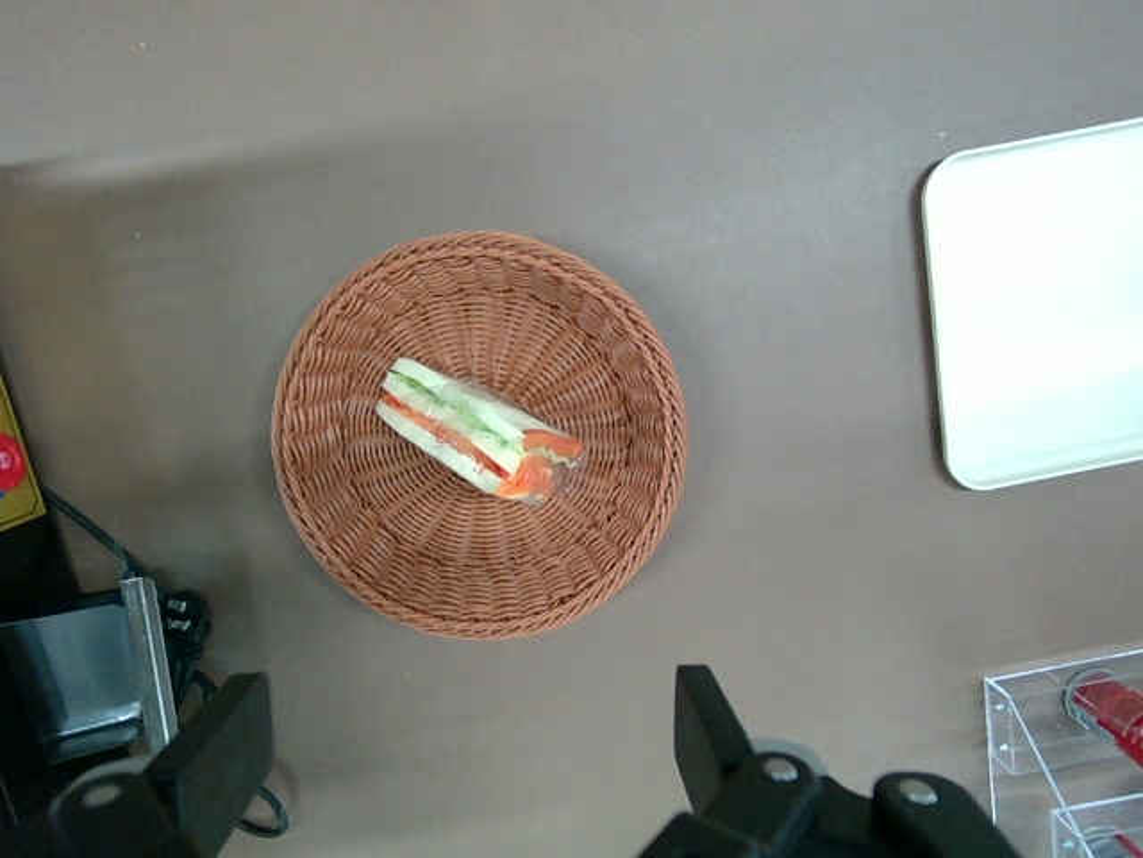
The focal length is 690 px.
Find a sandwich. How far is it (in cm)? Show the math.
Pixel: (477, 428)
Opposite edges: (452, 470), (494, 395)
Apparent size = √((494 - 452)² + (470 - 395)²) = 86 px
Actual size ≈ 5.6 cm
Depth = focal length · actual size / apparent size = 690 · 5.6 / 86 = 44.9 cm
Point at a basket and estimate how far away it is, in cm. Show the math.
Pixel: (356, 356)
Opposite edges: (272, 435), (686, 435)
Apparent size = 686 - 272 = 414 px
Actual size ≈ 29.2 cm
Depth = focal length · actual size / apparent size = 690 · 29.2 / 414 = 48.7 cm
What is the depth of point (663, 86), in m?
0.507
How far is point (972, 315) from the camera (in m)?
0.544
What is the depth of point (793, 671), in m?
0.594
